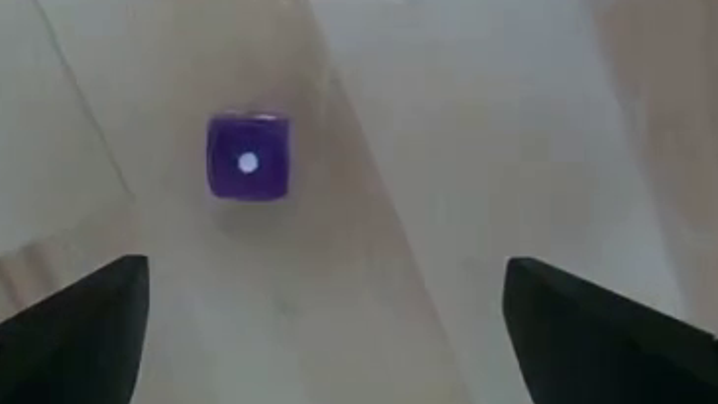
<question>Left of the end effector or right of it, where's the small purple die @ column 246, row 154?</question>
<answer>left</answer>
